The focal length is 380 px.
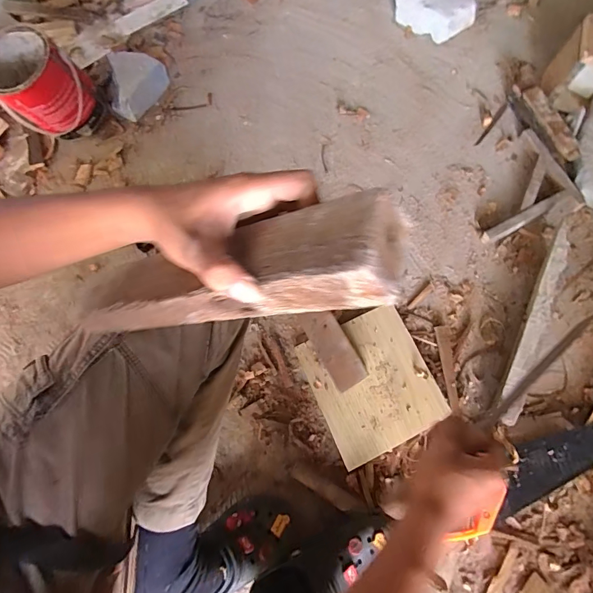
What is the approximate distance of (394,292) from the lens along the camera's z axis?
21.3cm

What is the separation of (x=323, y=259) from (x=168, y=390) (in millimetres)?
313

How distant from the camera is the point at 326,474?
0.669m

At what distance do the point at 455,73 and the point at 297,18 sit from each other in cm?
42.5

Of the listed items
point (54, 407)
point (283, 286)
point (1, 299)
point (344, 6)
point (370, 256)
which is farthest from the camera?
point (344, 6)

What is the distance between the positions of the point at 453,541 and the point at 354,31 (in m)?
1.108

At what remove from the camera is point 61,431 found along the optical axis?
0.413 m

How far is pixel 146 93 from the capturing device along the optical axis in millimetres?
855

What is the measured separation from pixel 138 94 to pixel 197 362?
2.207 feet

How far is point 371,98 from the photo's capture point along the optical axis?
871mm

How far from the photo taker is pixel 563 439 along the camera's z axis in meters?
0.641

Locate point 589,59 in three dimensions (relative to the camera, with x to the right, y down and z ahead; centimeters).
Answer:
(56.6, -45.5, 68.8)

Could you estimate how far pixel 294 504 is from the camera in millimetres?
649

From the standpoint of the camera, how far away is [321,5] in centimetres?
94.7

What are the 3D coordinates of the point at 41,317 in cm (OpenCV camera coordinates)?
(-49.1, 3.9, 77.4)

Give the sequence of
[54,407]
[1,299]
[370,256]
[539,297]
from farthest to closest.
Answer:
1. [1,299]
2. [539,297]
3. [54,407]
4. [370,256]

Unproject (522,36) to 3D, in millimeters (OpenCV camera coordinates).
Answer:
(555, -639, 884)

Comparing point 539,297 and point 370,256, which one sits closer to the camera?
point 370,256

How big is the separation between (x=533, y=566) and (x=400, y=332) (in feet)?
1.379

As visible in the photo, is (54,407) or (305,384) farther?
(305,384)

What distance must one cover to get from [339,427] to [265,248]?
1.604 ft

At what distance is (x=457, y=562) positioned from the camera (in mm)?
632
